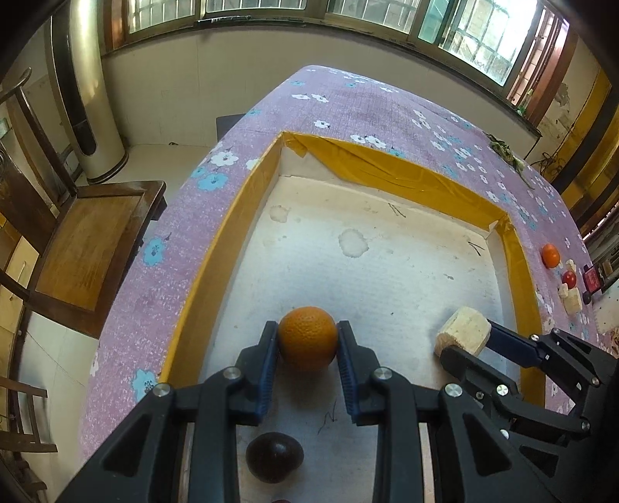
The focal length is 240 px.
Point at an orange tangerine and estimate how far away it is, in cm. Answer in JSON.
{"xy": [308, 337], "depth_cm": 10.0}
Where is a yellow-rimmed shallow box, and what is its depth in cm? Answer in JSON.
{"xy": [406, 174], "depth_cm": 17.5}
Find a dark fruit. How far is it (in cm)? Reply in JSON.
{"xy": [275, 457], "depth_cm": 8.0}
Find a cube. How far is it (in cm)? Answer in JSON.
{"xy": [462, 336], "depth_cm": 11.7}
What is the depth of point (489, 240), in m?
0.19
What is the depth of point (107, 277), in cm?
38.3
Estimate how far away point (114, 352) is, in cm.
10.0
